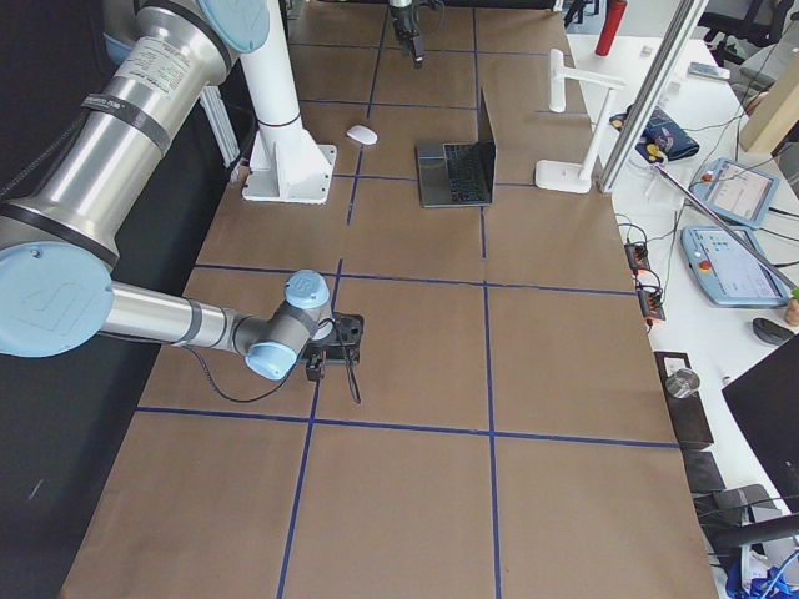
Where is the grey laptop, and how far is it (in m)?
(463, 172), 1.493 m
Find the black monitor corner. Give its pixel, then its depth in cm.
(764, 399), 90.0 cm
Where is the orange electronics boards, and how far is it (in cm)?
(651, 298), 128.8 cm
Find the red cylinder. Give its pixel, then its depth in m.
(613, 19), 2.004 m
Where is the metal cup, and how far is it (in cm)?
(684, 382), 109.2 cm
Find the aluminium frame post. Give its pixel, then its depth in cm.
(684, 20), 102.0 cm
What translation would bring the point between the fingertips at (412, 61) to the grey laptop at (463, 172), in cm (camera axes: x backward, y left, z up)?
-10.2, -16.9, -30.9
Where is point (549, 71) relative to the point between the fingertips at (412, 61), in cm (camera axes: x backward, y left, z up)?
17.8, -35.6, -11.6
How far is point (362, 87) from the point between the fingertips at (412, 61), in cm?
43.9
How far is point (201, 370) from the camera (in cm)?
109.7
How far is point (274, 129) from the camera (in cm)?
129.0
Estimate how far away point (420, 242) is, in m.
1.33
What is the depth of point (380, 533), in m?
0.90
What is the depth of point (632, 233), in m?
1.46
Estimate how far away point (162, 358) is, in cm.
111.1
